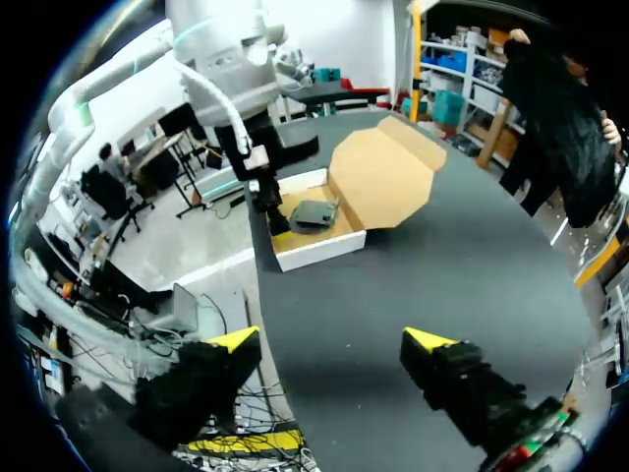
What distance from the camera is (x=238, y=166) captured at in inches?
8.33

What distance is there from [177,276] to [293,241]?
1432mm

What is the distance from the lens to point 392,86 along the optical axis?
2.39 m

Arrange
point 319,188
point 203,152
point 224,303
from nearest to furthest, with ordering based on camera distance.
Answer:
point 319,188
point 224,303
point 203,152

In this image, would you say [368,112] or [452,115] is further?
[452,115]

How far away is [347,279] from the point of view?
31.8 centimetres

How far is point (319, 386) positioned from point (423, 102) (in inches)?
125.80

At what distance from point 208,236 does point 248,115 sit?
5.172 feet

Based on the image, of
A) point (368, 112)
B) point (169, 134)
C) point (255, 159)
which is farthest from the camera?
point (169, 134)

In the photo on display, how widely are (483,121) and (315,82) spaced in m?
2.29

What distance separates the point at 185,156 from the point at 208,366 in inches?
130.46

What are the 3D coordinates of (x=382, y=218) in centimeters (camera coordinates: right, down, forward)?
(8.1, -5.0, 29.7)

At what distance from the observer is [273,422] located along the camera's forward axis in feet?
2.21

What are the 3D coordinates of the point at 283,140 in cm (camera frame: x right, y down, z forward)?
(-5.5, -13.9, 22.4)

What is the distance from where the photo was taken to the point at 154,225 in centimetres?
169.9

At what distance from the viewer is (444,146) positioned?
0.58 meters

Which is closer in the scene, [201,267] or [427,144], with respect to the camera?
[427,144]

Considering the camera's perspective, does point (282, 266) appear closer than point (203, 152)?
Yes

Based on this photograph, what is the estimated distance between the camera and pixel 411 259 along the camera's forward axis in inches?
12.95

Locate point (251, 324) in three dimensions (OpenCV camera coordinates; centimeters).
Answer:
(-42.4, 39.3, 102.8)

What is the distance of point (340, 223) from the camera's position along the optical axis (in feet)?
1.25

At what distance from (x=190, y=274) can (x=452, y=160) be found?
1.66 meters

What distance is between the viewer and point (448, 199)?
41.1 centimetres
